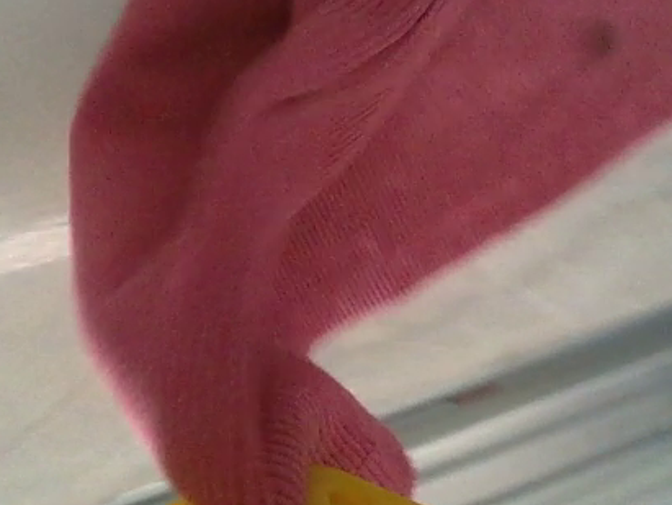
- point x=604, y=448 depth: 26 cm.
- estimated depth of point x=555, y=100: 17 cm.
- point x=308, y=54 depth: 13 cm.
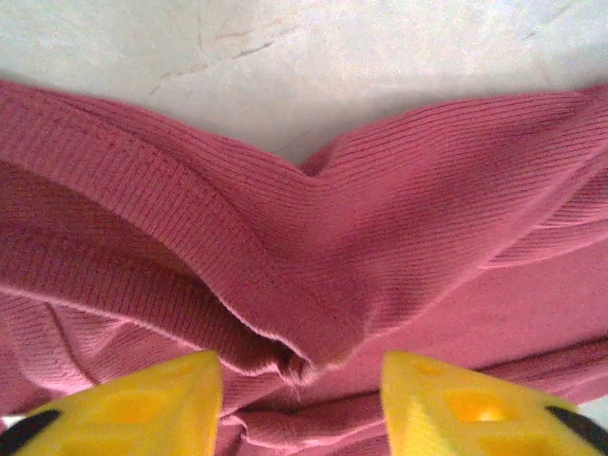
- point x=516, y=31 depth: 10 cm.
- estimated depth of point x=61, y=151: 8 cm.
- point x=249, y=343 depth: 12 cm.
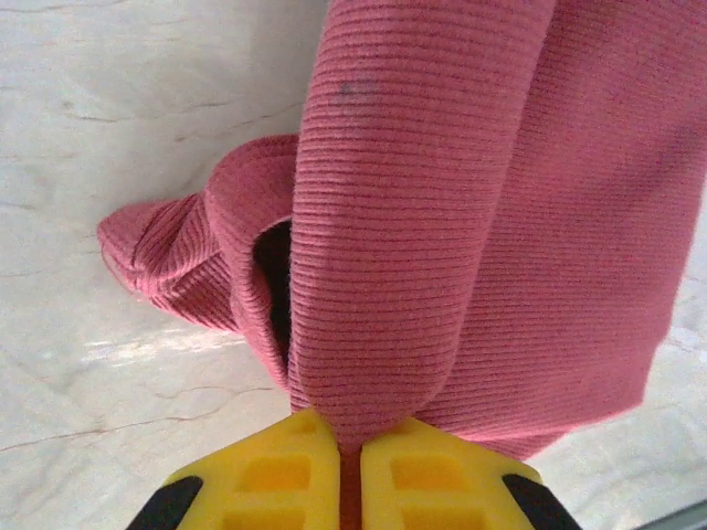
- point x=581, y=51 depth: 10 cm.
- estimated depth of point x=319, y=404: 8 cm.
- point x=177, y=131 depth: 11 cm.
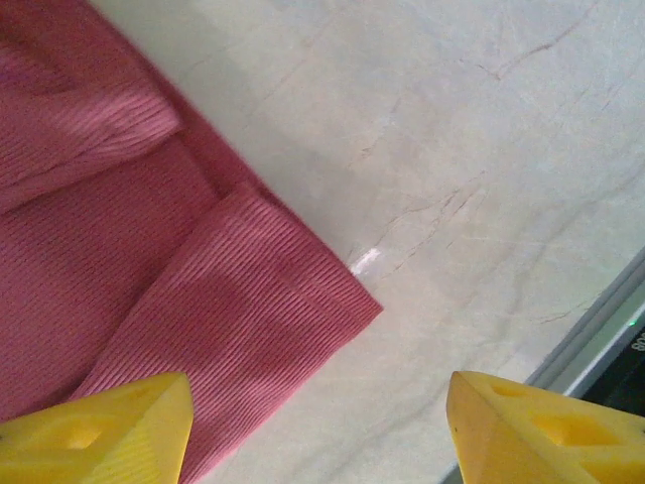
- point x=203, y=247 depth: 13 cm.
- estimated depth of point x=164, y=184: 13 cm.
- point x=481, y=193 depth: 17 cm.
